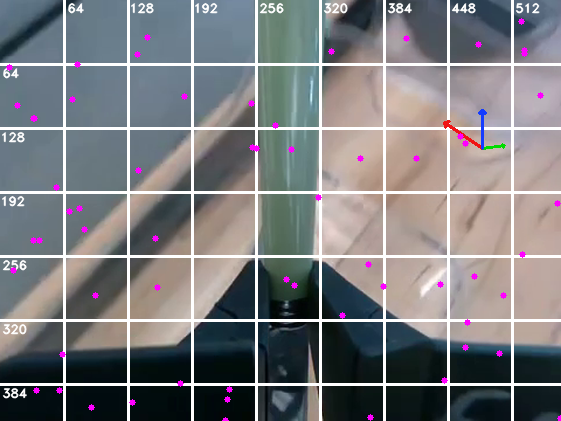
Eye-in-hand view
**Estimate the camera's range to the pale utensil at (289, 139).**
approx. 8.5 cm

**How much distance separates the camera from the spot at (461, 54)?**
approx. 32.0 cm

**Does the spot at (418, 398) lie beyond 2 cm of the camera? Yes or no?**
yes

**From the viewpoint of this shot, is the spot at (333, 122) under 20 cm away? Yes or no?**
no

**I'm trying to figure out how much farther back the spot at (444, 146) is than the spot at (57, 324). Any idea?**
approx. 6.9 cm

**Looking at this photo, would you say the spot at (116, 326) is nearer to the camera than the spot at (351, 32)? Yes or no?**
yes

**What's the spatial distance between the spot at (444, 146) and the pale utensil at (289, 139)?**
approx. 23.6 cm

